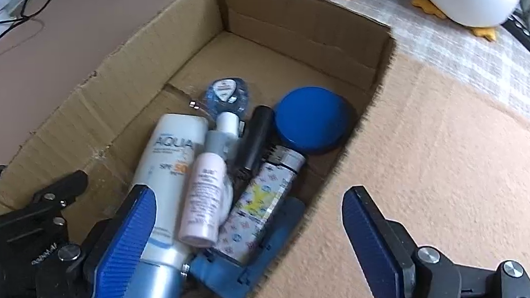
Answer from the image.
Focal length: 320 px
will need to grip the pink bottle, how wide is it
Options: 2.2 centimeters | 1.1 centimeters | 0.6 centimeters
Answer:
2.2 centimeters
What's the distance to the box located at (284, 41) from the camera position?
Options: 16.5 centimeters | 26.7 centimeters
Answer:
26.7 centimeters
